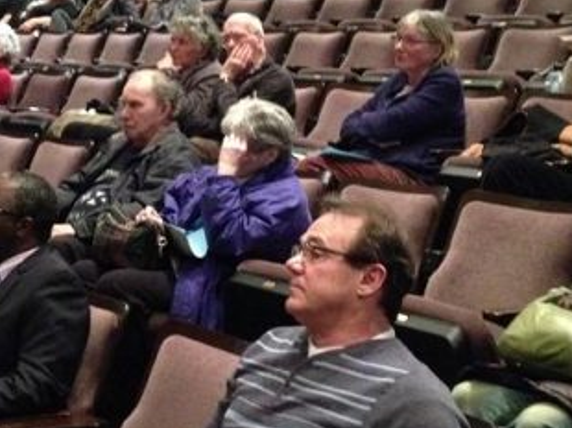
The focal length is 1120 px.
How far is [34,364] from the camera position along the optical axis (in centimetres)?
204

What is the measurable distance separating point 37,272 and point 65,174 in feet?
4.53

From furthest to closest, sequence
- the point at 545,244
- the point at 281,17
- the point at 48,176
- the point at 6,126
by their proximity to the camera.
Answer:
the point at 281,17 > the point at 6,126 > the point at 48,176 > the point at 545,244

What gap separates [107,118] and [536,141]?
1.68 m

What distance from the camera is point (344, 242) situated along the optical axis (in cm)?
154

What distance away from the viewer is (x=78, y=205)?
2.92 meters

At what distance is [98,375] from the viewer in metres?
2.08

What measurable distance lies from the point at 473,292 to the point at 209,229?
59 centimetres

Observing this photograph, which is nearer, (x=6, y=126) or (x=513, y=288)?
(x=513, y=288)

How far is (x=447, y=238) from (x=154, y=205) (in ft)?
2.42

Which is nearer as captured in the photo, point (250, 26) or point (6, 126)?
point (250, 26)

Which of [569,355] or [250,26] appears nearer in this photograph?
[569,355]

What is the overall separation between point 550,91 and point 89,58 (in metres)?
3.54

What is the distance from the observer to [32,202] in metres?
2.23

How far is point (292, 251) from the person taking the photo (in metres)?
2.52

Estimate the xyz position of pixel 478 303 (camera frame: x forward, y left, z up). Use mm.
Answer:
(2303, -391, -182)

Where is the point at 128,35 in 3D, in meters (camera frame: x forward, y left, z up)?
(6.01, 0.85, 0.96)

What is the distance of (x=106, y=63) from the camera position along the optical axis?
18.5 feet

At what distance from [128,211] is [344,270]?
1.28 meters

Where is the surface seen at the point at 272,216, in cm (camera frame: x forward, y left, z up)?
(250, 3, -1)

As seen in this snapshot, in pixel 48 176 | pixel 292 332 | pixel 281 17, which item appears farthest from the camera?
pixel 281 17

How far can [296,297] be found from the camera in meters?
1.53

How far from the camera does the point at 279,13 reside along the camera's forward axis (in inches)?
246
